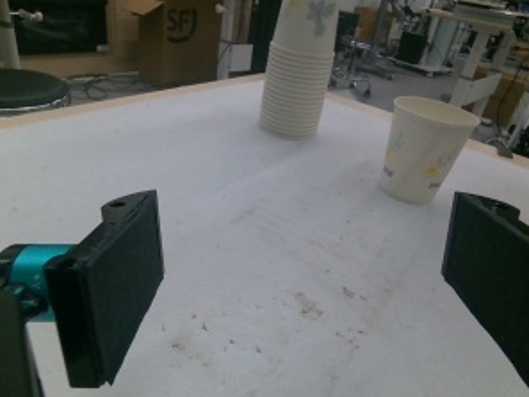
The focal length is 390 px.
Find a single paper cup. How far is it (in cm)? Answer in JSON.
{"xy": [424, 146], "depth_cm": 32.3}
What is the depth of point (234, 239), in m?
0.27
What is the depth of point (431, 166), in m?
0.33
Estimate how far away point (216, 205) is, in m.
0.30
